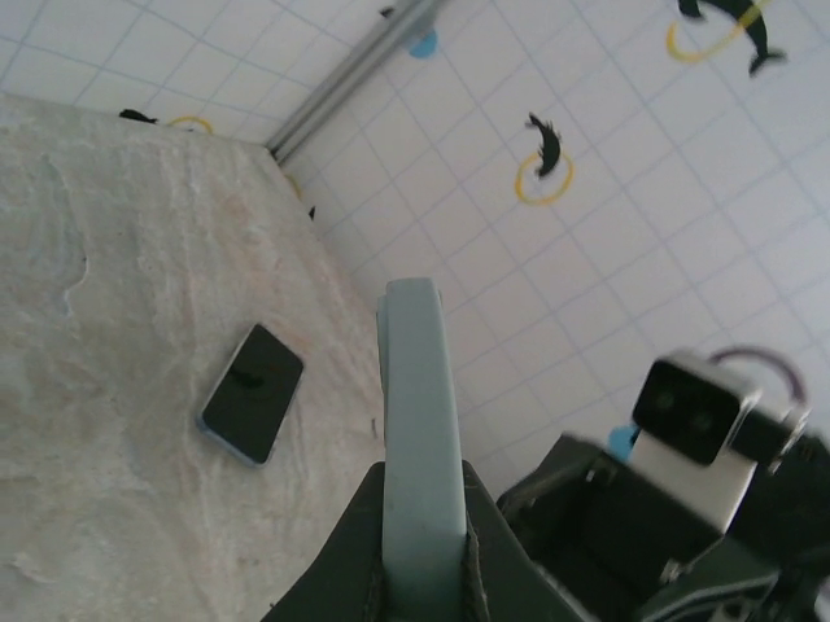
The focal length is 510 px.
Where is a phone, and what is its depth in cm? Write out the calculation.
Pixel: (254, 391)
Opposite edges: (222, 376), (285, 412)
Span in pixels = sqrt((285 - 222)**2 + (412 - 376)**2) = 73 px
Physical span ~ 6.8 cm
Distance = focal length * physical span / span in pixels = 510 * 6.8 / 73 = 47.5 cm
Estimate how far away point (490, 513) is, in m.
0.071
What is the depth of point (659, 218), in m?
0.632
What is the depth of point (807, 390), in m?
0.600
